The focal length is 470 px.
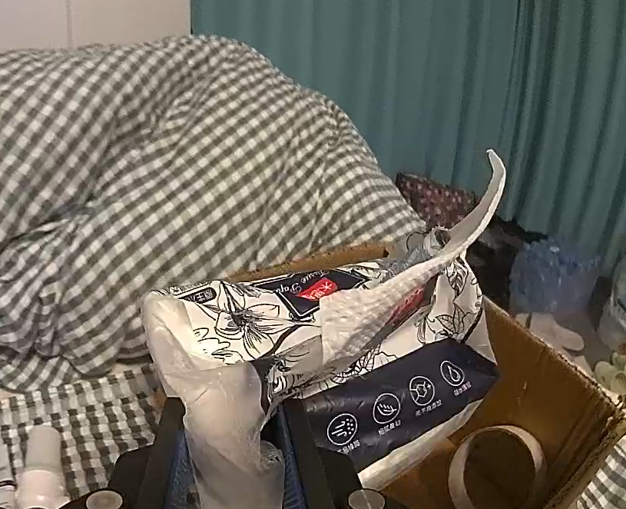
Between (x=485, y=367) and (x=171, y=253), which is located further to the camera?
(x=171, y=253)

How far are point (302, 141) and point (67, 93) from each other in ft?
0.930

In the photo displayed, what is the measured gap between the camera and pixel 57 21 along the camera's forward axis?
97.6 centimetres

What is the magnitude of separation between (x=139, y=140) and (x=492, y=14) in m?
1.918

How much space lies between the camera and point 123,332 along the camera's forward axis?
1.416 feet

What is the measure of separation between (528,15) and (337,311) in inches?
91.18

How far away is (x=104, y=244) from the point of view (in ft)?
1.378

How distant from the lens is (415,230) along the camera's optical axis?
0.608 metres

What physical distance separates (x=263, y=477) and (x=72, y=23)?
1.256m

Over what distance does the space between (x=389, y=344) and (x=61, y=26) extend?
1.229 meters

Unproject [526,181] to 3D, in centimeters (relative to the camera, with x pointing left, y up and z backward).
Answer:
(-110.3, 38.1, -224.2)

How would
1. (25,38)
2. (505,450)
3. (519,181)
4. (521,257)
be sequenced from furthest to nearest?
(519,181) > (521,257) > (25,38) > (505,450)

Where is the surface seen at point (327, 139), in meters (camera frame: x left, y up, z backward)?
(-0.021, 0.146, -0.595)

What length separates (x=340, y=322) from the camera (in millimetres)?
130

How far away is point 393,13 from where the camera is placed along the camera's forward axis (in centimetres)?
158.5

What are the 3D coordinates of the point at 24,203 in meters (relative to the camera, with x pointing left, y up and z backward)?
(0.263, 0.052, -0.378)

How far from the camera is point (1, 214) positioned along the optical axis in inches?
14.34

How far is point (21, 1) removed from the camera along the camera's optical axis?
2.946ft

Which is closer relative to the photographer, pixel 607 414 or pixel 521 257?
pixel 607 414

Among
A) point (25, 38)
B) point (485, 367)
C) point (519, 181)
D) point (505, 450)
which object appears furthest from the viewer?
point (519, 181)

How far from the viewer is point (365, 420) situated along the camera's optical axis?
0.134m

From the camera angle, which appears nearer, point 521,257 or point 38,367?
point 38,367

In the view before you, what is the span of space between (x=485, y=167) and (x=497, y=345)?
81.00 inches
